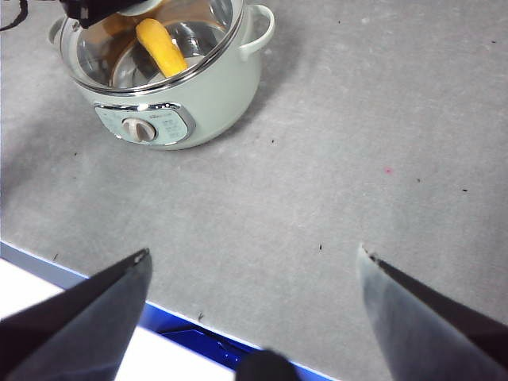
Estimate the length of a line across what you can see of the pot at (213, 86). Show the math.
Real size ≈ 23.6 cm
Opposite edges: (70, 75), (259, 75)
Apparent size = 259 - 70 = 189 px
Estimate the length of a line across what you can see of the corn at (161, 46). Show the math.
Real size ≈ 3.7 cm
Opposite edges: (149, 54), (172, 39)
Apparent size = sqrt((172 - 149)^2 + (54 - 39)^2) = 27 px
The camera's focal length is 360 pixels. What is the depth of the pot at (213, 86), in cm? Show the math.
Depth = focal length * real size / apparent size = 360 * 23.6 / 189 = 45.0 cm
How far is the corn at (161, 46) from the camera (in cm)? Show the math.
Depth = focal length * real size / apparent size = 360 * 3.7 / 27 = 49.3 cm
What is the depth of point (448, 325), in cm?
8.3
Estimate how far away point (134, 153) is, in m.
0.524
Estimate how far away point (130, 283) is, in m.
0.108
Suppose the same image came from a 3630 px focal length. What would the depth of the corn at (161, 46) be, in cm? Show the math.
Depth = focal length * real size / apparent size = 3630 * 3.7 / 27 = 497.4 cm
